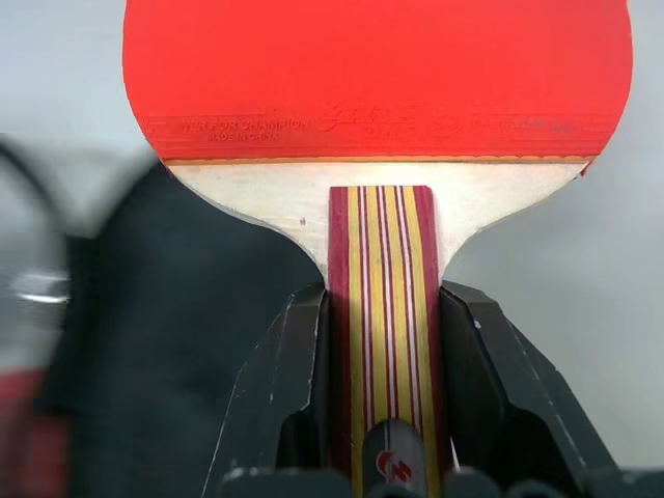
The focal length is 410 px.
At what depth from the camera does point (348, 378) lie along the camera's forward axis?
3.20 inches

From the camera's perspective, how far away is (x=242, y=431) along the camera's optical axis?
0.057 metres

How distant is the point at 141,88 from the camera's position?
10.6cm

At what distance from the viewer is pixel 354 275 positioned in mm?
91

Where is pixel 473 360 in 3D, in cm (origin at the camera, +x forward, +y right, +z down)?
(6.9, 2.5, 1.9)

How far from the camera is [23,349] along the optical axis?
0.196 meters

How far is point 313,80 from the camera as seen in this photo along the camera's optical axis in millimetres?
106

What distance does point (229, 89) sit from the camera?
4.19 inches

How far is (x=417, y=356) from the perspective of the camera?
0.083 meters

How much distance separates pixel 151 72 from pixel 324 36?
4.6cm

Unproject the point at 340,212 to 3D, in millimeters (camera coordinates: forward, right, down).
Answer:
(100, 3, -9)

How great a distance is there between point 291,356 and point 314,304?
0.016 meters

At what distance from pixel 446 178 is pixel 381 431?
6.3cm

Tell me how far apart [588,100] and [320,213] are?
77 millimetres

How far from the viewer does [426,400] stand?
8.0 centimetres

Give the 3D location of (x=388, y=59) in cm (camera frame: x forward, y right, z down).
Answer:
(10.7, 1.6, -5.0)

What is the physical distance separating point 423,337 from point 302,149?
56 mm

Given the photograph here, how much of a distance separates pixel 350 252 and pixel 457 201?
0.032m
